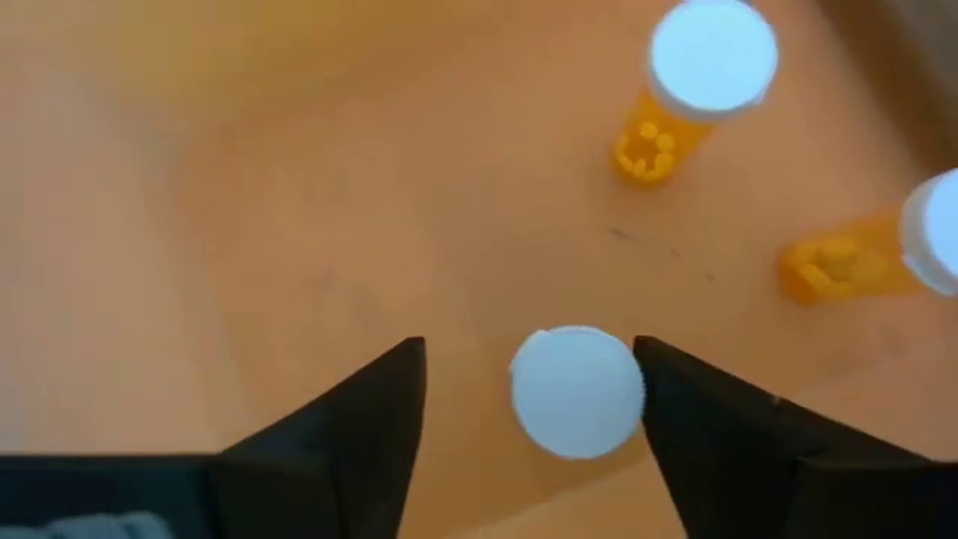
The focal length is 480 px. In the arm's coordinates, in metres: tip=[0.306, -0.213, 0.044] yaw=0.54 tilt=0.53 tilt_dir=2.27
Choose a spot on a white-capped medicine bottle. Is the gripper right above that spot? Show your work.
White-capped medicine bottle: pixel (577, 393)
Spot straight below the gripper: (527, 354)
Offset right in the picture ~ 0.010 m
Offset up in the picture ~ -0.007 m
Picture right, in the arm's axes = (cos(yaw), sin(yaw)) = (cos(0.54), sin(0.54)) = (0.858, 0.514)
Picture up, in the arm's axes = (-sin(yaw), cos(yaw)) = (-0.514, 0.858)
Move = offset right * picture right + offset up * picture up = 0.010 * (0.858, 0.514) + (-0.007) * (-0.514, 0.858) = (0.012, -0.001) m
Target = tip + move = (0.306, -0.213) + (0.012, -0.001) = (0.318, -0.214) m
Distance to move = sqrt(0.012**2 + (-0.001)**2) = 0.012 m
Lined up (within 0.02 m)? 0.012 < 0.02, so yes
